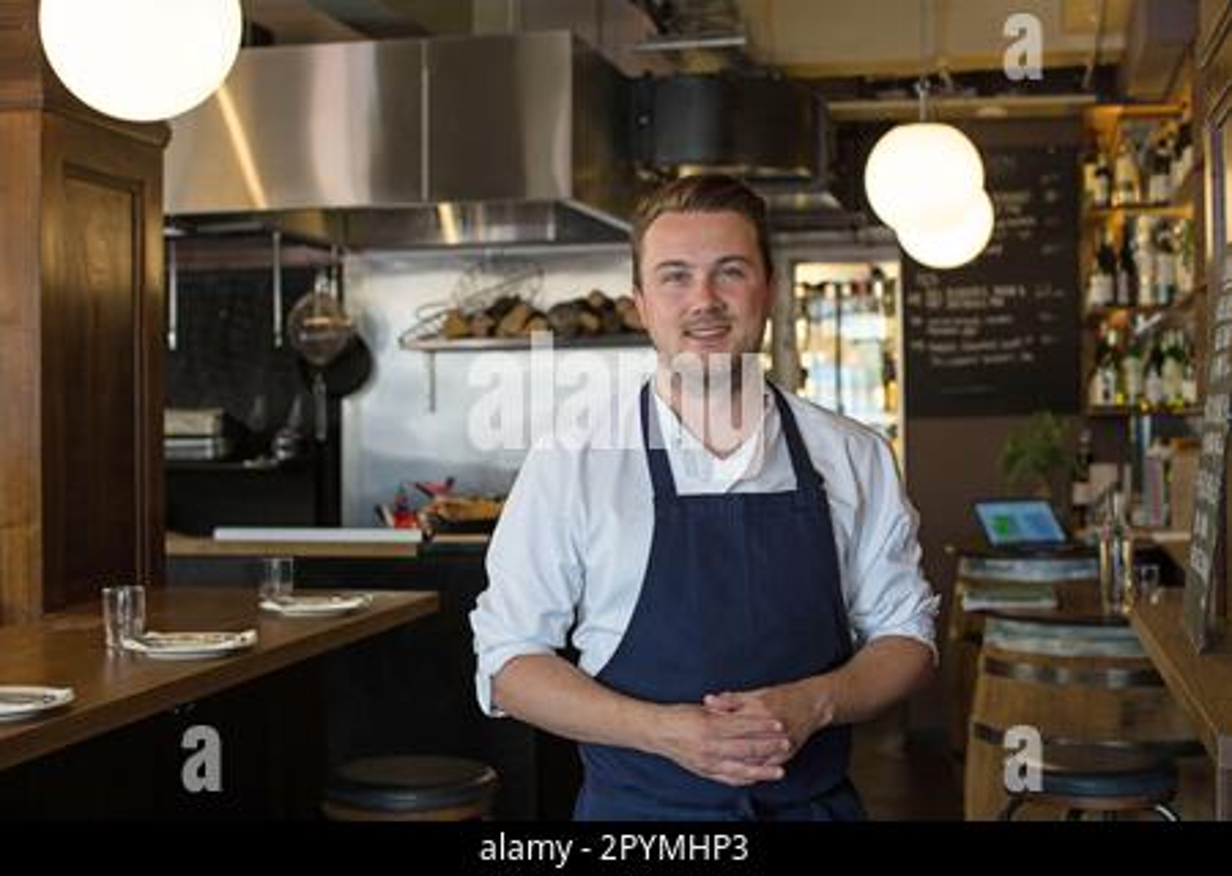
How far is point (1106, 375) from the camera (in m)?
7.918
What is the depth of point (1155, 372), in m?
7.684
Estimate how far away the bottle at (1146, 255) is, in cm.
764.5
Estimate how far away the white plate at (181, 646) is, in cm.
314.8
